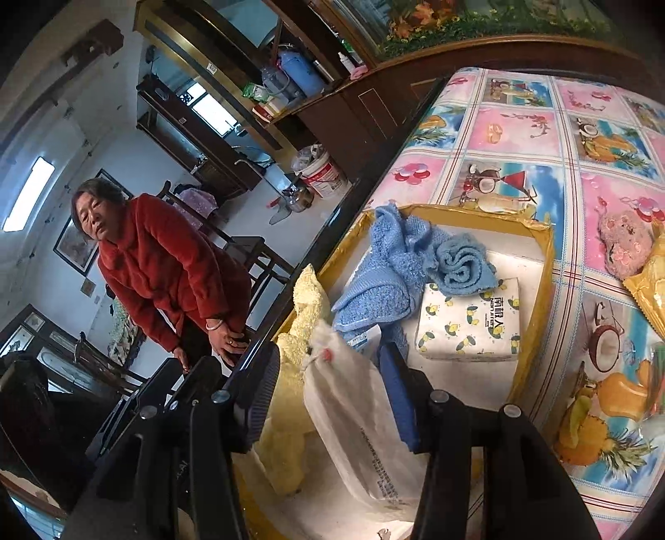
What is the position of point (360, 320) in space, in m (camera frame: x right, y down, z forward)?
(0.022, 0.027, 0.179)

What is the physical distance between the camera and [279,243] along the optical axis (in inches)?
78.91

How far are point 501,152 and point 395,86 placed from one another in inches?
45.94

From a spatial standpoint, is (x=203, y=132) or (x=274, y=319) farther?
(x=203, y=132)

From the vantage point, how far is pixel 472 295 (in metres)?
0.152

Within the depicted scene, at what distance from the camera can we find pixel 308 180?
5.893 ft

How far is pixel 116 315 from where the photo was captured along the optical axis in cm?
335.0

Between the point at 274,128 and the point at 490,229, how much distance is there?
1.993 m

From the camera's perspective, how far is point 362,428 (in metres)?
0.109

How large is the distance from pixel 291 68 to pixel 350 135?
0.572 m

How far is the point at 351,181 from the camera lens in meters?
1.780

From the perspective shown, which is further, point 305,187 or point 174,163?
point 174,163

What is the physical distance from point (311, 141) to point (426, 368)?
201.3 cm

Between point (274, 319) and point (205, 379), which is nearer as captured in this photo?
point (205, 379)

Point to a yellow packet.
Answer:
(651, 287)

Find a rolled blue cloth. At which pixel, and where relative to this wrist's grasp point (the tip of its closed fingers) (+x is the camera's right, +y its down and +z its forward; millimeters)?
(464, 266), offset (76, -45, 4)

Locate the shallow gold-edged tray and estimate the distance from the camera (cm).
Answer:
[545, 266], 11.7 cm

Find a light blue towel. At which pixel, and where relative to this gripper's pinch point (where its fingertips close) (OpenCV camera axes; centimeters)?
(382, 283), offset (3.4, -3.6, 3.7)

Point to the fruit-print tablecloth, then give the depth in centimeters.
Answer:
[520,137], 21.4 centimeters

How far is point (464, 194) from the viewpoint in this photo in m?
0.230

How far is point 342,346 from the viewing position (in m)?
0.136

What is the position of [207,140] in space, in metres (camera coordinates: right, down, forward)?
(-1.655, -1.907, 2.793)

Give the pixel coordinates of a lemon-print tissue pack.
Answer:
[470, 324]
